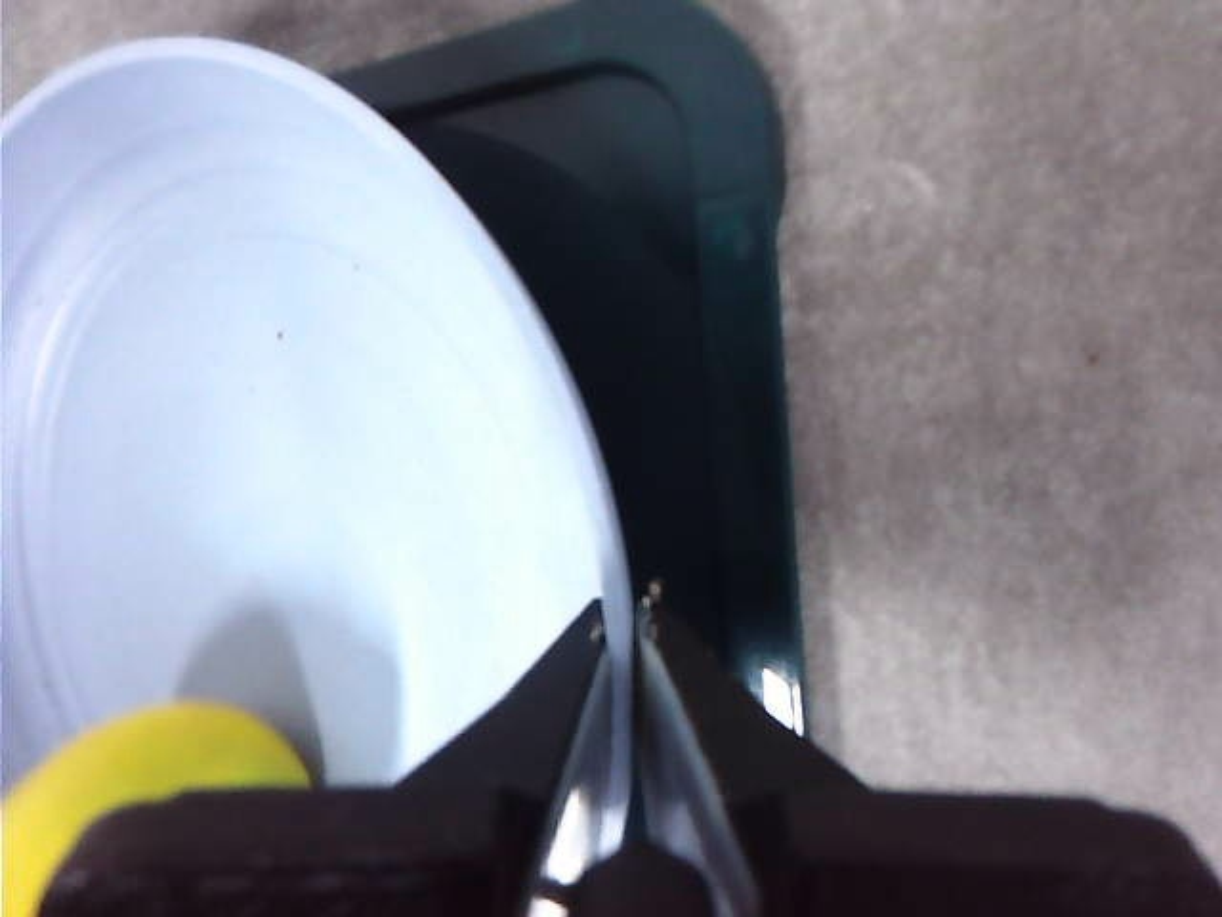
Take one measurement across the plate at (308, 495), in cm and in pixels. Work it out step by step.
Actual span: about 13.3 cm
Edge pixels: (316, 75), (316, 767)
Span in pixels = 767 - 75 = 692 px
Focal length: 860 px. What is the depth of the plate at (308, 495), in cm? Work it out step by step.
Distance from the camera = focal length * actual span / span in pixels = 860 * 13.3 / 692 = 16.5 cm
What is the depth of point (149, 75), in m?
0.146
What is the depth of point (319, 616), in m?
0.178
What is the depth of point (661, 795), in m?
0.108
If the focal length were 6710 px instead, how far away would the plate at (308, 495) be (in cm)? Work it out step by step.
Distance from the camera = focal length * actual span / span in pixels = 6710 * 13.3 / 692 = 129.0 cm
